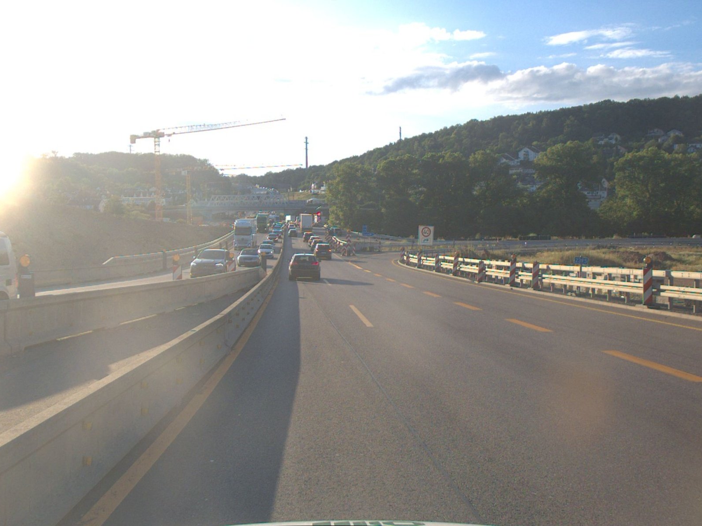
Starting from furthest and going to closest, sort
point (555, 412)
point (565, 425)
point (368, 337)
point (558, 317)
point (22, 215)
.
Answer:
point (22, 215) > point (558, 317) > point (368, 337) > point (555, 412) > point (565, 425)

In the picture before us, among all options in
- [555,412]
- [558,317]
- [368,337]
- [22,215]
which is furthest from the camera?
[22,215]

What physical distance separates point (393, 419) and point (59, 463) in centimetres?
347

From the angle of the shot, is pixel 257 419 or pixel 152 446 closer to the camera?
pixel 152 446

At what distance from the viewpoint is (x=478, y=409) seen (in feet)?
24.2

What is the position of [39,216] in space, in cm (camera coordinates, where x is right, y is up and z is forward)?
(-2289, 325, 5143)

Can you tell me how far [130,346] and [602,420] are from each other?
26.6 ft

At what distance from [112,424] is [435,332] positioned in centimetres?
1026

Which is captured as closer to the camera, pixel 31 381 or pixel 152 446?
pixel 152 446

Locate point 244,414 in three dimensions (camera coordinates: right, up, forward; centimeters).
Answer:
(-106, -144, 707)

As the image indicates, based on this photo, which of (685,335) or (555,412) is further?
(685,335)

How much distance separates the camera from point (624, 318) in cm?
1863

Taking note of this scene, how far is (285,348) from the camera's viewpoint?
39.5 feet

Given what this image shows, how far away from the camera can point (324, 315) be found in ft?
61.2

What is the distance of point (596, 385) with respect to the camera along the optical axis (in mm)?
8700

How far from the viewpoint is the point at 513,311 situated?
798 inches

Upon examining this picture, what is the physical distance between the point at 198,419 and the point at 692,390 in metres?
5.78

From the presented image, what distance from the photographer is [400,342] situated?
12989 mm

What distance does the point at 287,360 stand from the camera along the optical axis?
10741 millimetres

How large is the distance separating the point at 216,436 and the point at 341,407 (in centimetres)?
156

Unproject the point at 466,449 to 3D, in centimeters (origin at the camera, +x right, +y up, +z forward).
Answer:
(93, -145, 578)

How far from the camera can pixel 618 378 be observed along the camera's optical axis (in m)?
9.30

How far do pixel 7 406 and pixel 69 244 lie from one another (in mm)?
44613
